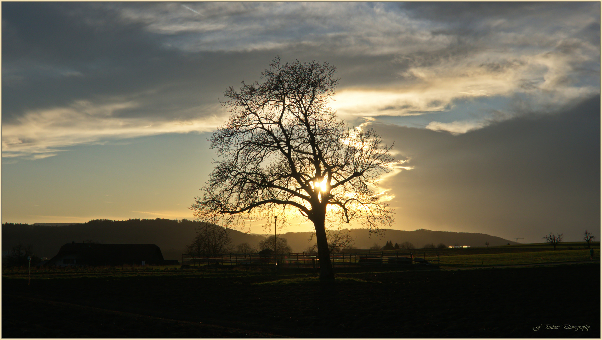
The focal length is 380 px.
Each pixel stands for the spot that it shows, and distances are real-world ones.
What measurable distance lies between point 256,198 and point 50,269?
31.9m

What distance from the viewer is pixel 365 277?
85.5 feet

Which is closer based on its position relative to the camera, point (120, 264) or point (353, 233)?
point (353, 233)

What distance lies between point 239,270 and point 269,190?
1656 cm

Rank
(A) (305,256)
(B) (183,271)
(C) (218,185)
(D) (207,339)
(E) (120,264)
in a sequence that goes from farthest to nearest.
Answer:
(E) (120,264)
(A) (305,256)
(B) (183,271)
(C) (218,185)
(D) (207,339)

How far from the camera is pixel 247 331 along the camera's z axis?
1104cm

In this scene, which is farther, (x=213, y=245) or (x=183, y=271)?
(x=213, y=245)

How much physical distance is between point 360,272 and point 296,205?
14575 mm

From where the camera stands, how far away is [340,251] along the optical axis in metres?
53.4

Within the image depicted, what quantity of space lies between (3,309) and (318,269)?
24774 millimetres

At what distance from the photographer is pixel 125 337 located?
32.6ft

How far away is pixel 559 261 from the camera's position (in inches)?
1577

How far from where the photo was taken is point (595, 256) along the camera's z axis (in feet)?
148

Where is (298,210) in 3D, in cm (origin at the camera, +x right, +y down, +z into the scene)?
(-13, 237, 2238)

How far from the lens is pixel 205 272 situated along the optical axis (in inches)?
1328

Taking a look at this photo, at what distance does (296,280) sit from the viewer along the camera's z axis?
2269 centimetres

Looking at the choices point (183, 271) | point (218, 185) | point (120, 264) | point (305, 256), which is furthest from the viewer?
point (120, 264)

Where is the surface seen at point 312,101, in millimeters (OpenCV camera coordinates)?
(648, -3934, 21875)

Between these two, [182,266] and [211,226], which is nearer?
[211,226]

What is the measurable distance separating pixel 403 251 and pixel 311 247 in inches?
692

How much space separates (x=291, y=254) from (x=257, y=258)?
6916 mm

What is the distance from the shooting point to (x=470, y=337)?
1001cm

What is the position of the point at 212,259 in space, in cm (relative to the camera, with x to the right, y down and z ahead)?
(-1359, 1371, 5853)
